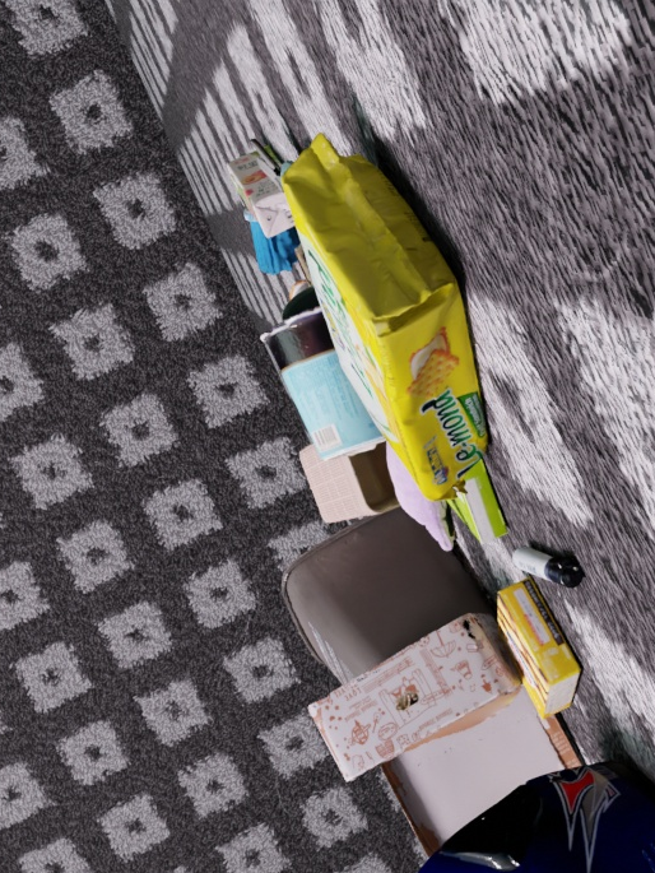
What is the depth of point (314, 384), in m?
0.932
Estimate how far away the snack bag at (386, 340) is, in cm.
80.7
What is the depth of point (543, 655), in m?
0.963
